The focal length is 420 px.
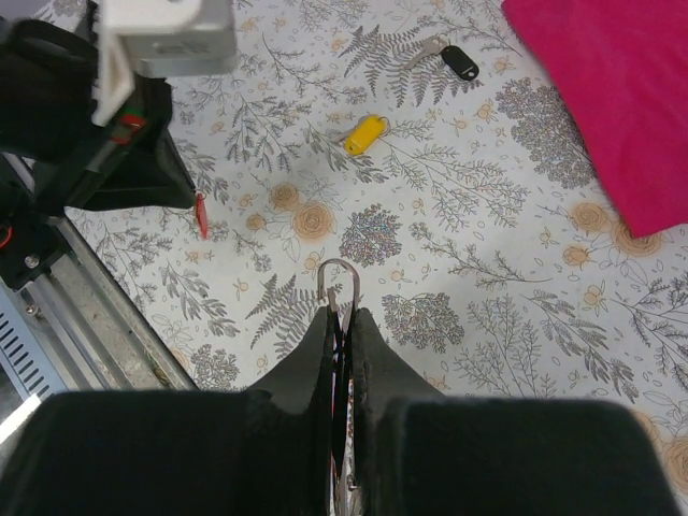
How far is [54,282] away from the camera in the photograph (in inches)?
16.93

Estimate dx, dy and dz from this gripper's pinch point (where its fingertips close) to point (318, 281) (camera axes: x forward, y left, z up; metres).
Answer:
(0.236, 0.026, 0.002)

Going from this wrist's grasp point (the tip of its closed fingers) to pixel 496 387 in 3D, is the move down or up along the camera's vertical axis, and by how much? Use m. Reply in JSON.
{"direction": "down", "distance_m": 0.083}

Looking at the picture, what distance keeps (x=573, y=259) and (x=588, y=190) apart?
68 millimetres

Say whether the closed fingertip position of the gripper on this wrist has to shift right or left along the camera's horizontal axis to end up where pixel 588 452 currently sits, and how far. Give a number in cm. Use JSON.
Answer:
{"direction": "right", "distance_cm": 1.9}

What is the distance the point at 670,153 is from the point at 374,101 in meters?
0.273

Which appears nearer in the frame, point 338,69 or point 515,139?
point 515,139

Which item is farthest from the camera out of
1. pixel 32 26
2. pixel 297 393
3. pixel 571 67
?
pixel 571 67

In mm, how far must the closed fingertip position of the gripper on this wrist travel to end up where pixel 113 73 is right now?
131

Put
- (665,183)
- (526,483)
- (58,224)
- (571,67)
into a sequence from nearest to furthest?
(526,483)
(665,183)
(571,67)
(58,224)

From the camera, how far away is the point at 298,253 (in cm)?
40.0

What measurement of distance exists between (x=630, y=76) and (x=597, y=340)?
245 mm

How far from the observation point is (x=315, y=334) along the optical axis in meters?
0.114

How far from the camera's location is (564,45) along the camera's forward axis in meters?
0.400

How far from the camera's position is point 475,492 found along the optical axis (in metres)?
0.029

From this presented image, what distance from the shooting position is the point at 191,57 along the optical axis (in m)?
0.165

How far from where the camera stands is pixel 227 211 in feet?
1.393

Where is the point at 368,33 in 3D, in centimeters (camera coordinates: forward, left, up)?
(46.5, -2.3, 25.5)

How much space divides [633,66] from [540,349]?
0.915ft

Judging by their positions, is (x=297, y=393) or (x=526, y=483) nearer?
(x=526, y=483)

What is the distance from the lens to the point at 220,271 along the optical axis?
406 millimetres

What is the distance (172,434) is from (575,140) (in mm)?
447

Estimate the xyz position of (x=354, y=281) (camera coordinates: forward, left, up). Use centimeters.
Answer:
(37.8, -0.6, -1.6)

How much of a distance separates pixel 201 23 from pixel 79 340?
36.5cm

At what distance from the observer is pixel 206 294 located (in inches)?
15.81

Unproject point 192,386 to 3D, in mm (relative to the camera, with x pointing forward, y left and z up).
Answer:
(378, 140, -112)

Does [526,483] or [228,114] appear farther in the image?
[228,114]
